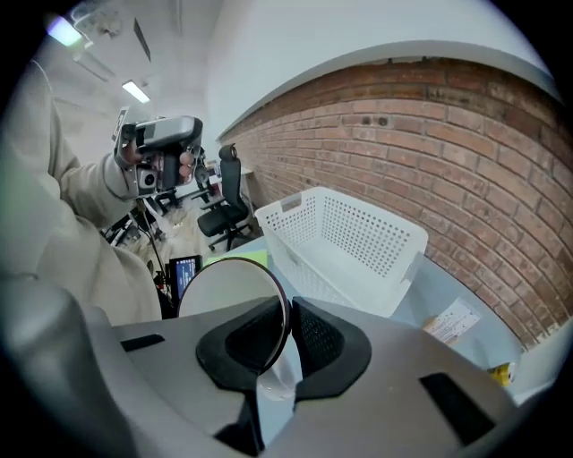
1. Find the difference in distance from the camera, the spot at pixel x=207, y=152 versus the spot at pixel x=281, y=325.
3.139 meters
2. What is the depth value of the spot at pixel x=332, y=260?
0.437 meters
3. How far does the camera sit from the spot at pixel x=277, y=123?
0.870 meters
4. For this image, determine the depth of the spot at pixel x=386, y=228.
0.290 meters
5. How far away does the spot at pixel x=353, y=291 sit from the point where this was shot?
0.345 meters
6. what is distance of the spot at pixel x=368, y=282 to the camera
0.351 meters
